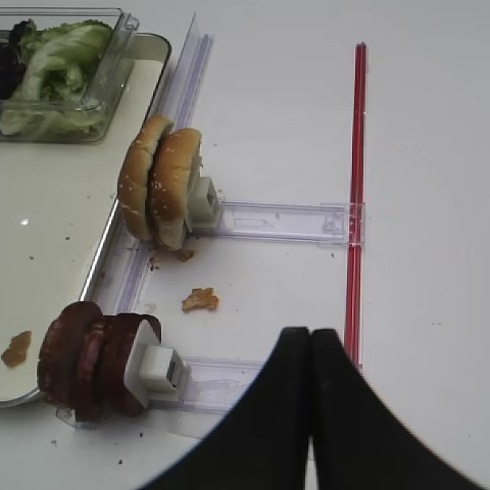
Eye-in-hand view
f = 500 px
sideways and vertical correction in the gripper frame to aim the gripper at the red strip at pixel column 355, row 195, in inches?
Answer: 1.5 in right, 2.2 in down
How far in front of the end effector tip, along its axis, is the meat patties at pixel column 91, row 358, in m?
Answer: 0.117 m
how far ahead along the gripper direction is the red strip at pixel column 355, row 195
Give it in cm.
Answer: 28.1 cm
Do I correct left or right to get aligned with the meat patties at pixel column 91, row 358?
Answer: Left
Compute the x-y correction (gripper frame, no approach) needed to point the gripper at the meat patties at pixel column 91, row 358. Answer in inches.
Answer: 4.5 in left, 3.6 in down
